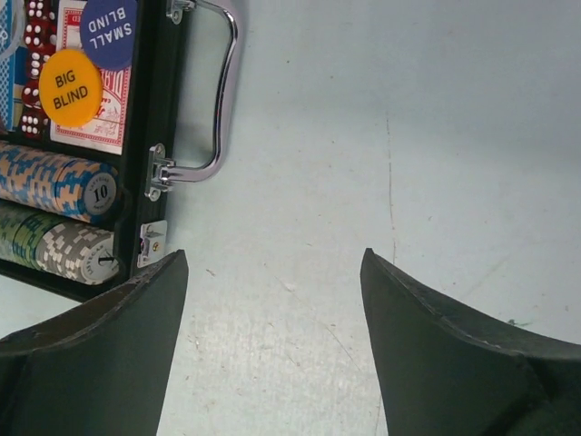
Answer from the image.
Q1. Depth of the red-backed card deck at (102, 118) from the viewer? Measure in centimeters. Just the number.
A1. 24.5

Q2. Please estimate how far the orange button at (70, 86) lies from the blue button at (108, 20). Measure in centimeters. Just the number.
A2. 4.9

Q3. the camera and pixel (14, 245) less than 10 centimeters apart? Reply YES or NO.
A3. NO.

